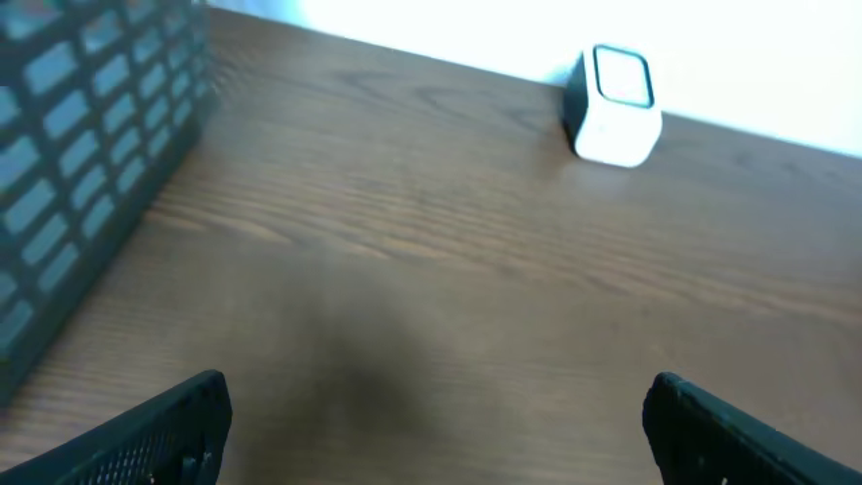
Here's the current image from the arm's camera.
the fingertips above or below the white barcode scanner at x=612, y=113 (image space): Below.
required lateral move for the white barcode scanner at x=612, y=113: Right.
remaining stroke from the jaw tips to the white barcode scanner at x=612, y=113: 405 mm.
